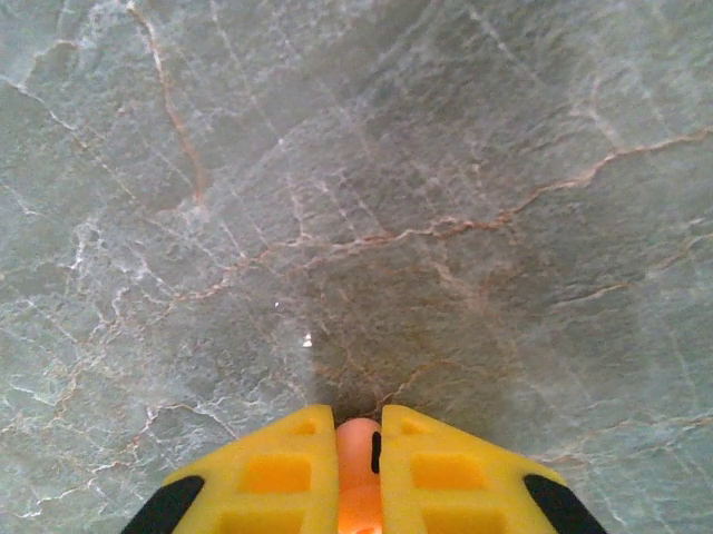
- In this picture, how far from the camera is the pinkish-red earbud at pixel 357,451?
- ~0.085 m
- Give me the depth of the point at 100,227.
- ~0.089 m
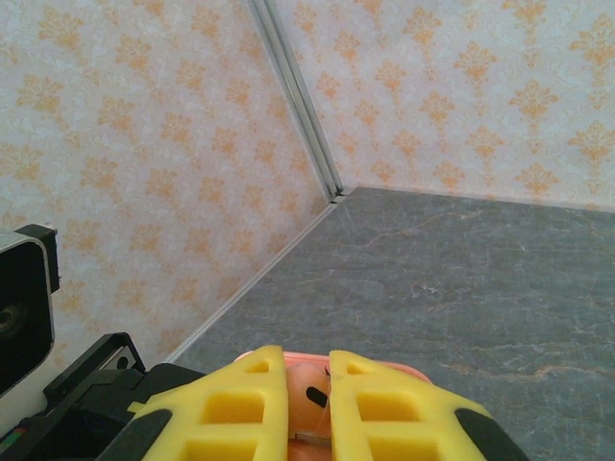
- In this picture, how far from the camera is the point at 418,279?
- ~0.539 m
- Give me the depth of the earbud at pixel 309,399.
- ~0.082 m
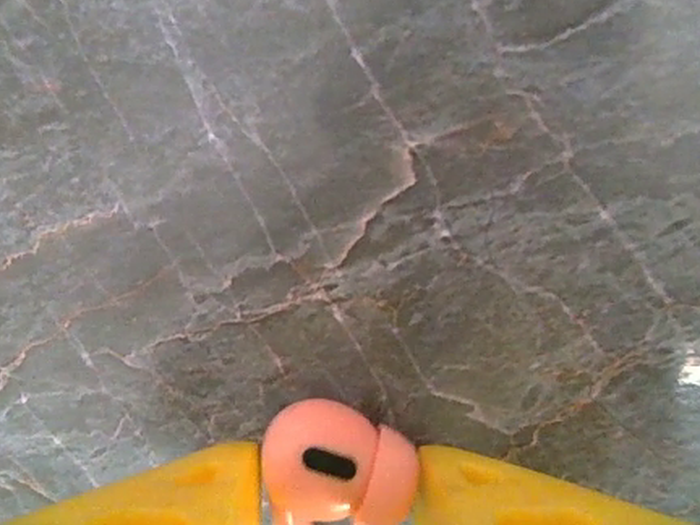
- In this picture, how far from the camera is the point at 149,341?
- ~0.096 m
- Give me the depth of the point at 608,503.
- ~0.073 m
